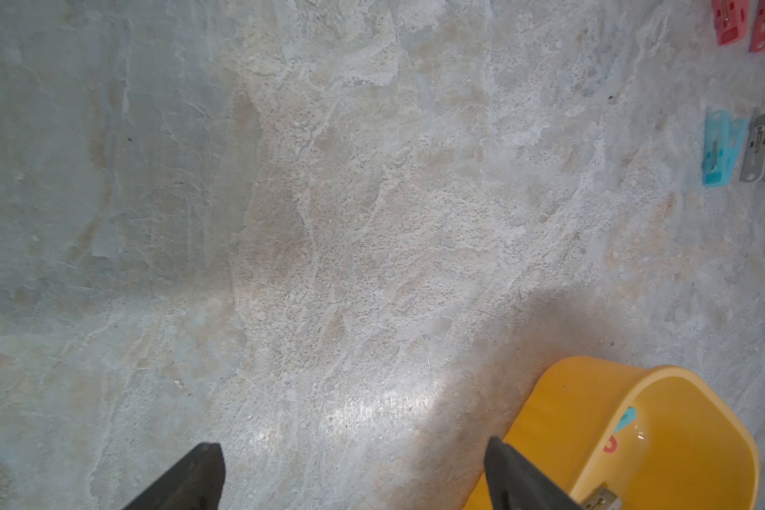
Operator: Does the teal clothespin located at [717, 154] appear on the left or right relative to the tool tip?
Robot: Right, that's it.
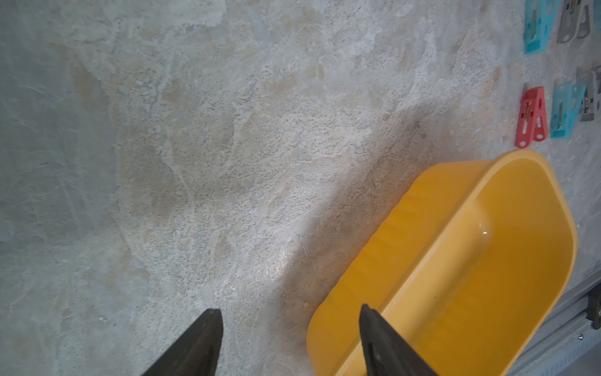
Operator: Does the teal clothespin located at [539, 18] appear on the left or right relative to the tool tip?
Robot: Right, that's it.
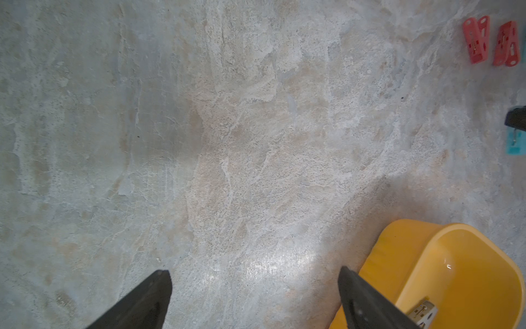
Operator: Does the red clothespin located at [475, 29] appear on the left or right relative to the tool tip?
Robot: Right, that's it.
